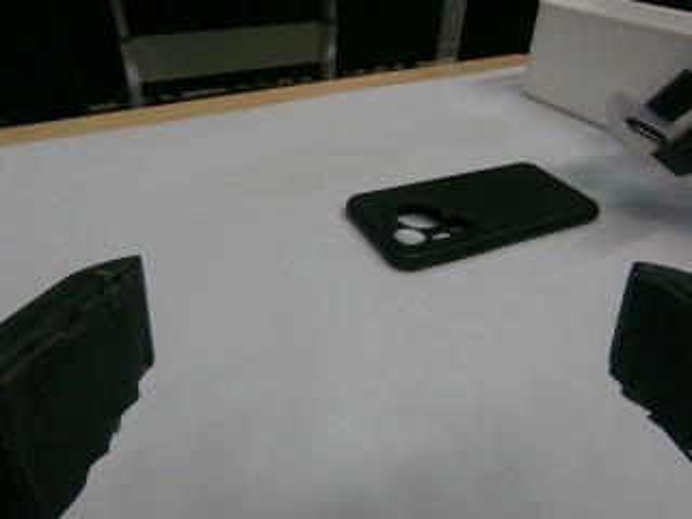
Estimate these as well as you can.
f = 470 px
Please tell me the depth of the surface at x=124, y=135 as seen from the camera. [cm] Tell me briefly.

It's 39.4 centimetres away.

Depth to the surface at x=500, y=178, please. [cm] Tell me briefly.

About 34.4 centimetres.

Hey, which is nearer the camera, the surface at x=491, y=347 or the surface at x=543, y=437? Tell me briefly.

The surface at x=543, y=437 is closest.

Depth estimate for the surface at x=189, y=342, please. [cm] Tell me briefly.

21.9 centimetres, roughly.

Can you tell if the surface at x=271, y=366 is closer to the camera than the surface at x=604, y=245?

yes

